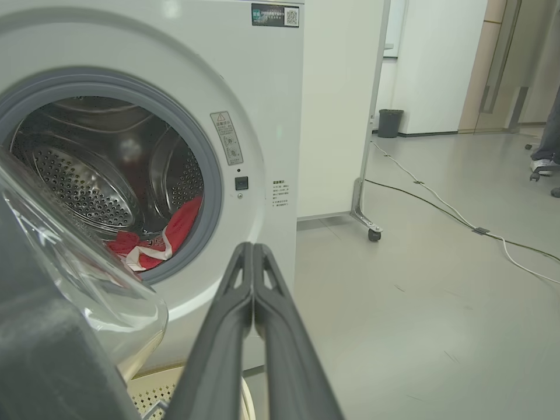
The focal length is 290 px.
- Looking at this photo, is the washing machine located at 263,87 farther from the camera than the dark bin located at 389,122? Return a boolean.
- False
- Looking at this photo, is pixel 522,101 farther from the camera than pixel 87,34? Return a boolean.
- True
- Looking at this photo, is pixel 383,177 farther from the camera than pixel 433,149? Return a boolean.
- False
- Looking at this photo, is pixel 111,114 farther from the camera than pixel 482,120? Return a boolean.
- False
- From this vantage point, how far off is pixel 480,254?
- 1.18 meters.
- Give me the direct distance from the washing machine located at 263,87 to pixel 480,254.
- 1.19 meters.
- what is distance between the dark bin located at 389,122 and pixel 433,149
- 0.63 meters.
